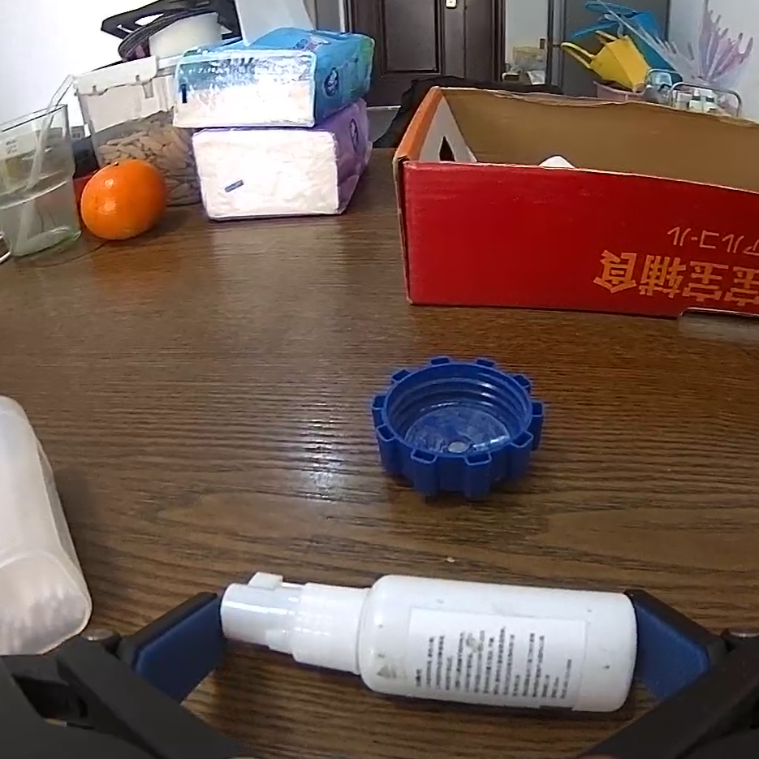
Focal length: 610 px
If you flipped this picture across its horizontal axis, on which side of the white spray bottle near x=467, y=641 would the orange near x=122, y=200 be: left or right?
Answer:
Left
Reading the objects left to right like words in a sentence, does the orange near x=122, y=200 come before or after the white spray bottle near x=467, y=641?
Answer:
Before
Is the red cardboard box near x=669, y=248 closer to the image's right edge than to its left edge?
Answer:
Yes
